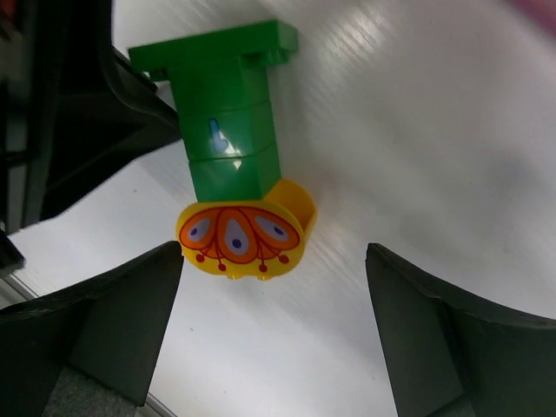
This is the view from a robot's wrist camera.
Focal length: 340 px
Please identify which of point x=437, y=372 and point x=500, y=109 is nearest the camera. Answer: point x=437, y=372
Please identify which of point x=191, y=338 and point x=298, y=31 is nearest the camera. Answer: point x=298, y=31
Please identify which of point x=351, y=133 and point x=440, y=333 is nearest the camera. Answer: point x=440, y=333
distance from camera to point x=206, y=207 (centimetres)? Digits only. Answer: 15
If you measured straight from point x=437, y=372 to point x=206, y=207 with a ruler, what would you get (centimetres)? Digits only. Answer: 11
From point x=298, y=31, how far is point x=351, y=133 (centimetres)? Digits only. Answer: 5
I need the actual distance from point x=500, y=109 to point x=191, y=338, not the on-screen one. Measure in centimetres. Digits only. Answer: 22
